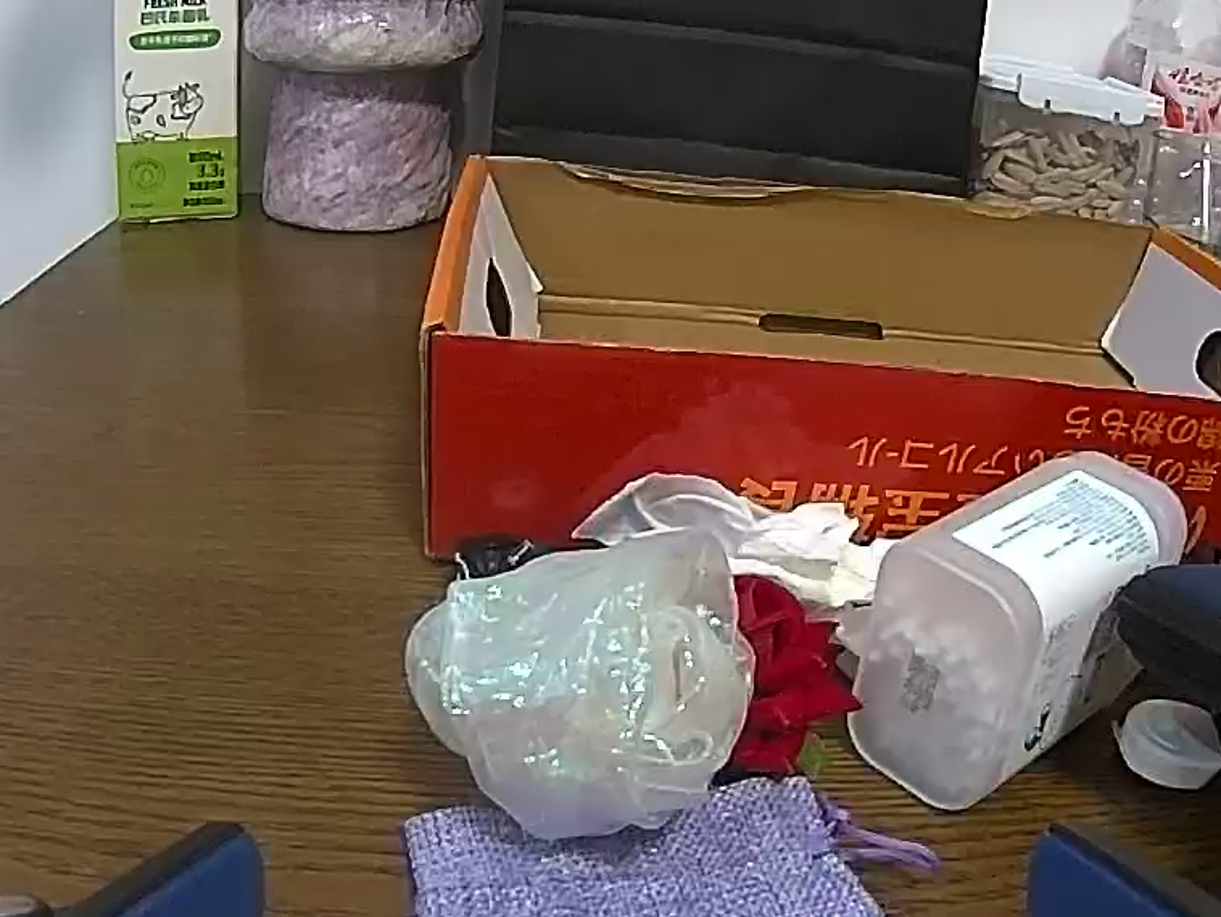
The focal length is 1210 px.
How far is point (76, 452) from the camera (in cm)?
39.6
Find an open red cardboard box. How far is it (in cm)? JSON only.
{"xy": [820, 442], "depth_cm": 33.5}
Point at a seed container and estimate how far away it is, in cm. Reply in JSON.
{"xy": [1062, 144], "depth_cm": 62.5}
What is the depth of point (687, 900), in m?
0.236
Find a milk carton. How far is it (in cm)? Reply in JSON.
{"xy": [179, 23], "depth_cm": 59.6}
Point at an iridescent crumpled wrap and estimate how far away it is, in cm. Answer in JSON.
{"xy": [579, 684], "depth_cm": 21.7}
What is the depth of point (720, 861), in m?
0.246
